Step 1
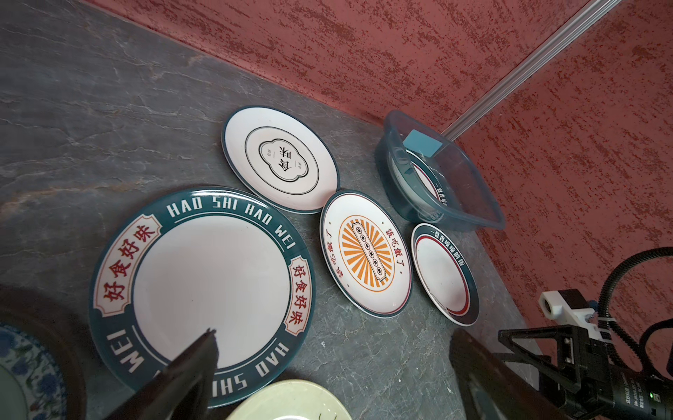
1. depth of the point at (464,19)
About 49 cm from the camera.
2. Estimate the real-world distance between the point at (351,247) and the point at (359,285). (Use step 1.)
It comes to 5 cm.
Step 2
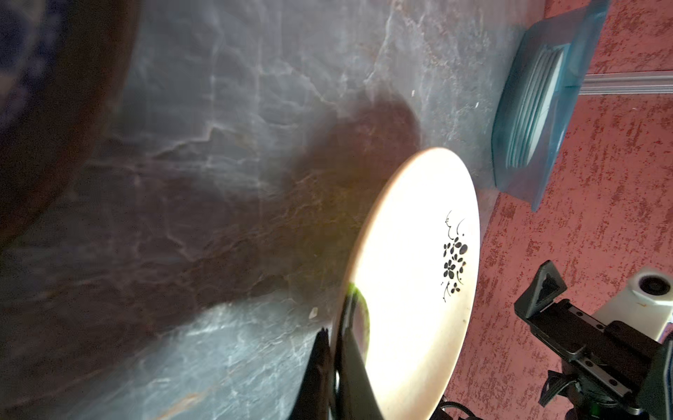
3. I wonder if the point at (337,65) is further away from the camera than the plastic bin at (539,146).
no
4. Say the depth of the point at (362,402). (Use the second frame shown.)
Somewhere near 6 cm.
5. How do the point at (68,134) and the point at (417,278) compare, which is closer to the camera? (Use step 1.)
That's the point at (68,134).
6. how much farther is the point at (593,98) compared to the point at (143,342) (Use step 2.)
Roughly 53 cm farther from the camera.
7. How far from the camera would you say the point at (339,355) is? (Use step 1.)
It's about 26 cm away.
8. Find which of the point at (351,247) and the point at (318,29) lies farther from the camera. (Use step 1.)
The point at (318,29) is further.
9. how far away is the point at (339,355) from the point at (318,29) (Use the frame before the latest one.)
Around 49 cm, point to point.
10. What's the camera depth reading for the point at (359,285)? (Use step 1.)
Around 32 cm.
